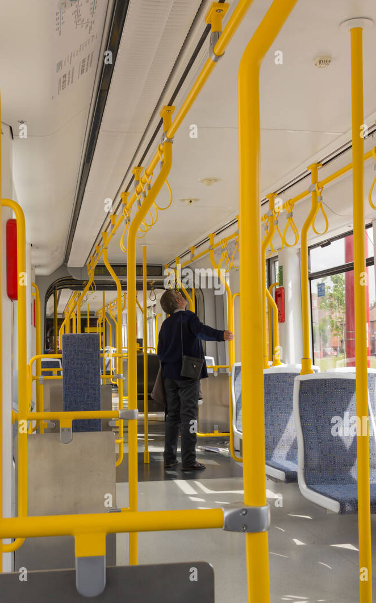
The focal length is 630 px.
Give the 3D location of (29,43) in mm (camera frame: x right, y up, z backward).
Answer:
(-664, 1080, -2647)

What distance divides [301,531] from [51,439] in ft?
6.03

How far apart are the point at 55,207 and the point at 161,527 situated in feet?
19.0

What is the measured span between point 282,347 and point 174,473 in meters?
2.80

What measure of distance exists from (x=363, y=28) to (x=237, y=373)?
3287 millimetres

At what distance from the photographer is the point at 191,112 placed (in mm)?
3860

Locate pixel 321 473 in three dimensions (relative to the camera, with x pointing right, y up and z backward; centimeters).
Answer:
(76, -98, -357)

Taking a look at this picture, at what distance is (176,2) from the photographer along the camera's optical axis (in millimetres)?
2331

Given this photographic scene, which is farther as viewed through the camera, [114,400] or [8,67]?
[114,400]

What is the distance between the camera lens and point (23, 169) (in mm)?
4884

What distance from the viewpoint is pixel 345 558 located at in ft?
11.5

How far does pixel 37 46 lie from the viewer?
2686mm

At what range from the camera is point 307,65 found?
123 inches

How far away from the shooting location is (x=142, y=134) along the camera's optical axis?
13.3 ft

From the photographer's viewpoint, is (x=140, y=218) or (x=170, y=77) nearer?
(x=140, y=218)

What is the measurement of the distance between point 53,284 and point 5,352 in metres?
10.0

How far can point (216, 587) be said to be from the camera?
314 cm

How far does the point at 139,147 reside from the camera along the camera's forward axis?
4.35 m

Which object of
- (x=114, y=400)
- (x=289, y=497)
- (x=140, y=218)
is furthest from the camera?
(x=114, y=400)

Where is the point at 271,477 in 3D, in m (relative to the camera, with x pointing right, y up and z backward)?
(0.58, -1.23, -4.37)

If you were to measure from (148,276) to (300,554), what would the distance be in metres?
9.23

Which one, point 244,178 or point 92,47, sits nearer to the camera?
point 244,178

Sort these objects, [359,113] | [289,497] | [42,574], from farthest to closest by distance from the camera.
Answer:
[289,497] → [359,113] → [42,574]
